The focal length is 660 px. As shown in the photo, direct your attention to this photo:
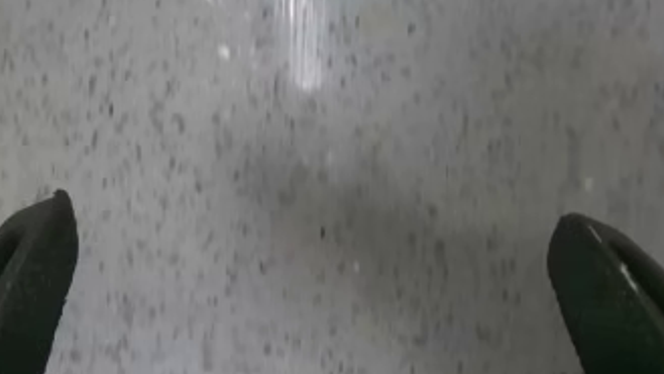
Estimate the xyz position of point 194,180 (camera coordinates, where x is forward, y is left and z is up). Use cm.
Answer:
(24.3, 5.2, 0.2)

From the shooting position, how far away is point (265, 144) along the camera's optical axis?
0.247 metres

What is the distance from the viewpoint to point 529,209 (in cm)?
24.6

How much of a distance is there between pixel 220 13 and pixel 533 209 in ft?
0.449

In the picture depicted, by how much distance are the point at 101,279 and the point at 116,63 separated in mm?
83

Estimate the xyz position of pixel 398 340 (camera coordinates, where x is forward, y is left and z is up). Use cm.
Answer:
(23.6, -2.4, -5.5)

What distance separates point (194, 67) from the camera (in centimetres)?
25.0

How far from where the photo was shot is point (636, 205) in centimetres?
24.7

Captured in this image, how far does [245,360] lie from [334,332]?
1.34 inches

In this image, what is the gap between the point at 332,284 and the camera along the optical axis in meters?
0.239

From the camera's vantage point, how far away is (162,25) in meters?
0.253

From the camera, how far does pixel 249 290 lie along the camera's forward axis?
0.779 feet

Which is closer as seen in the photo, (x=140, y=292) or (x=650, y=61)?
(x=140, y=292)

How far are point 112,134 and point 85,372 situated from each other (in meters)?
0.090

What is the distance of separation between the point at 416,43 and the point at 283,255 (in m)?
0.093

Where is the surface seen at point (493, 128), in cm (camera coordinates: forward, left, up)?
(25.0, -5.8, 2.1)

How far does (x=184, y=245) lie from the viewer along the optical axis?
239 millimetres

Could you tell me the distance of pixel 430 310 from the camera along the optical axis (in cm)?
23.9

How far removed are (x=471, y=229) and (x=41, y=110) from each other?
168 millimetres

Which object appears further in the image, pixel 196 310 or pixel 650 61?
pixel 650 61
